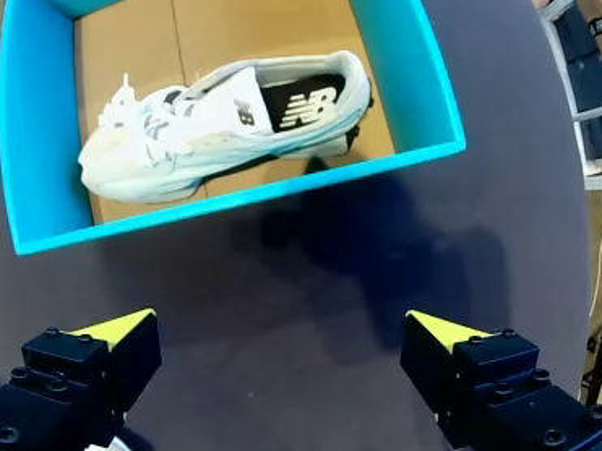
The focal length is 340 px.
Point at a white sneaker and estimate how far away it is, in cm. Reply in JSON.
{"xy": [253, 111], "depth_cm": 25.2}
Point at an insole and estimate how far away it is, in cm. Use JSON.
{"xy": [297, 103], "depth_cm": 31.7}
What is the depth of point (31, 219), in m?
0.246
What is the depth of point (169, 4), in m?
0.358
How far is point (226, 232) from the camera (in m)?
0.362
